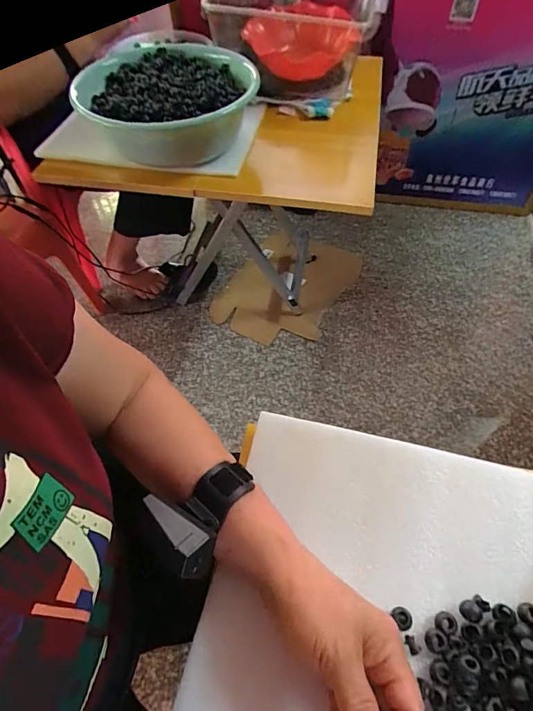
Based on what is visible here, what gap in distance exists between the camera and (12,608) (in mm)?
189

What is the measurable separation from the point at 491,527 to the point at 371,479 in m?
0.10

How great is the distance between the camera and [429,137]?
121.3cm

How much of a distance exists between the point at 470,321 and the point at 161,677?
3.541ft

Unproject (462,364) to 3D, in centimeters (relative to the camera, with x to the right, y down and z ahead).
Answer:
(50.5, 2.4, 104.0)

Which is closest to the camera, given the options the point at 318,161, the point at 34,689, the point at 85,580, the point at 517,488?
the point at 34,689

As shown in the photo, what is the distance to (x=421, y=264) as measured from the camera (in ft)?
4.09

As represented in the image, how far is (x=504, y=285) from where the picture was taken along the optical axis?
119.1 centimetres

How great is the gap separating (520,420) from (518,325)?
0.971 ft

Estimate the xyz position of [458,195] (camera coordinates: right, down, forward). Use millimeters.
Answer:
(652, -544, 1368)

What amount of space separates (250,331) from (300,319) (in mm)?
152

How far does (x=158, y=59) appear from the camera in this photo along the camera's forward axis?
2.443 feet

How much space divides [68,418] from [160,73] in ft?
2.31

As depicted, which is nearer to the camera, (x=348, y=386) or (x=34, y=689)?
(x=34, y=689)

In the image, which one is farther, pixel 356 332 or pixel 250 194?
pixel 356 332

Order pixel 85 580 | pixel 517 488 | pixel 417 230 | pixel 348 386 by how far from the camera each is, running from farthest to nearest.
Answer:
1. pixel 417 230
2. pixel 348 386
3. pixel 517 488
4. pixel 85 580

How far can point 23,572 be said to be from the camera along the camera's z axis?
7.73 inches

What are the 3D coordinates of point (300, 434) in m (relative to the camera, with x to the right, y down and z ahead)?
(0.032, 0.074, 0.382)

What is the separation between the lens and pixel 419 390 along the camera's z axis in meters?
1.00

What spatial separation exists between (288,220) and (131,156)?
78.5 cm

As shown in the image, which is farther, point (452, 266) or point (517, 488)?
point (452, 266)

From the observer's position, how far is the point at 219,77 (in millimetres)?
696

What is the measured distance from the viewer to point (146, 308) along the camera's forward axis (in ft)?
3.86
